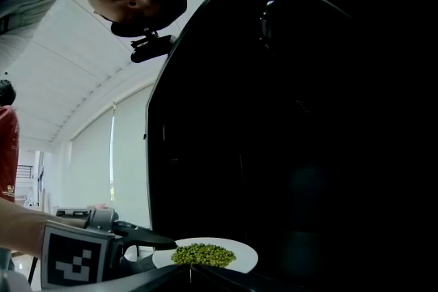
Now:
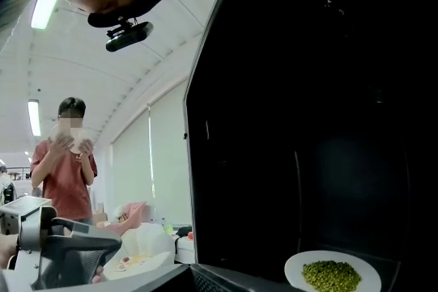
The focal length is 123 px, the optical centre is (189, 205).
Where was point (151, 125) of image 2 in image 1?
[114, 124]
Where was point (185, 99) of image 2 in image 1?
[148, 104]
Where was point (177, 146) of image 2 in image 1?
[137, 146]
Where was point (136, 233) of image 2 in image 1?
hidden
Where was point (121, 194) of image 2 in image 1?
[78, 196]
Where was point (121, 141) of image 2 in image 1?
[81, 138]
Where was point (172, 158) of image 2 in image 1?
[132, 160]
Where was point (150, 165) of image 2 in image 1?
[110, 165]
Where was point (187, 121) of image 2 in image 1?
[147, 124]
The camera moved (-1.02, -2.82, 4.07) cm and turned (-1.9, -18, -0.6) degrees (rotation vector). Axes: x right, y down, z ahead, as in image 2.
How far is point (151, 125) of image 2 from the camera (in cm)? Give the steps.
In image 1: (114, 124)
Lens distortion: too large to triangulate
Depth by eye: about 167.0 cm
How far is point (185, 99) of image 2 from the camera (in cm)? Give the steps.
In image 1: (148, 104)
Lens distortion: too large to triangulate
Depth by eye: about 19.9 cm
